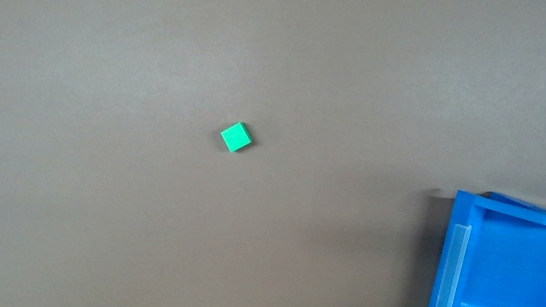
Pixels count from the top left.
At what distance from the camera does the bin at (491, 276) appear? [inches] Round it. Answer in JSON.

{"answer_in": 25}

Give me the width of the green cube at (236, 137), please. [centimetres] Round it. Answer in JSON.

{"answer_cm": 4}

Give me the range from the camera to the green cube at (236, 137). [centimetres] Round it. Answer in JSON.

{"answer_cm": 58}

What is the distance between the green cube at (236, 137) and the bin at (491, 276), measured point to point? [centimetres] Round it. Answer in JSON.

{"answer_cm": 48}

